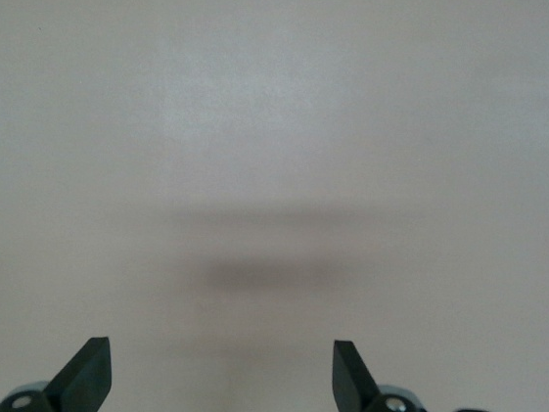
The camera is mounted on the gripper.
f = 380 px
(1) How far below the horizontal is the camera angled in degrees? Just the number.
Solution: 81
